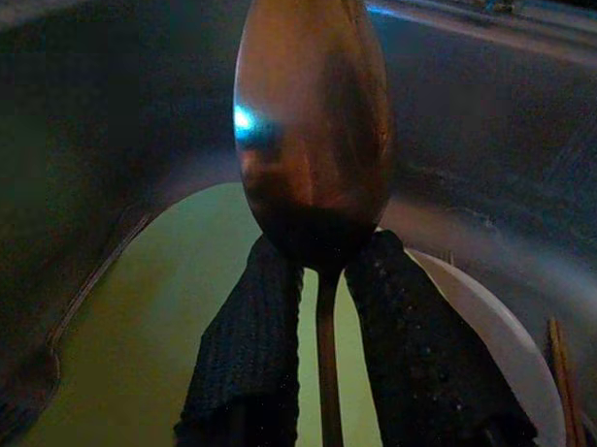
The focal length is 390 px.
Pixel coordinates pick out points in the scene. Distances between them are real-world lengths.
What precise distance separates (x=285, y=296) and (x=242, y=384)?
0.020 meters

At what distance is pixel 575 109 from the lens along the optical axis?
0.880 feet

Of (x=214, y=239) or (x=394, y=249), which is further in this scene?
(x=214, y=239)

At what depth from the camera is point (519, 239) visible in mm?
337

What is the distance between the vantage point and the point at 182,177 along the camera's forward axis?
0.314 metres

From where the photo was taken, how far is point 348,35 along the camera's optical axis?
3.12 inches

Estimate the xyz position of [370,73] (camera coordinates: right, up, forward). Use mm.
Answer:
(15, 32, 81)

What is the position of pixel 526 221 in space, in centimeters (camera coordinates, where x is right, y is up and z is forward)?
(19.5, 0.2, 33.0)

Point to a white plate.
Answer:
(487, 332)

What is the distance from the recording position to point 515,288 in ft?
1.088

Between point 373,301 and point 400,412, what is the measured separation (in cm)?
2.1

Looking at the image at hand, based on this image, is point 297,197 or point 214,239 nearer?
point 297,197

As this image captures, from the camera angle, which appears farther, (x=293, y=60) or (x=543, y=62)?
(x=543, y=62)

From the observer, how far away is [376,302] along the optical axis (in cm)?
7.8

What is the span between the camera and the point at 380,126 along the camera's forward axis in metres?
0.084

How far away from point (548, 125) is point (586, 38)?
0.198ft

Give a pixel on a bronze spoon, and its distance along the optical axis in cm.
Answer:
(309, 117), 8.1 cm

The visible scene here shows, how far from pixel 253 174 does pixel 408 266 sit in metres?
0.039

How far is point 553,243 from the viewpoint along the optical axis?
0.327m
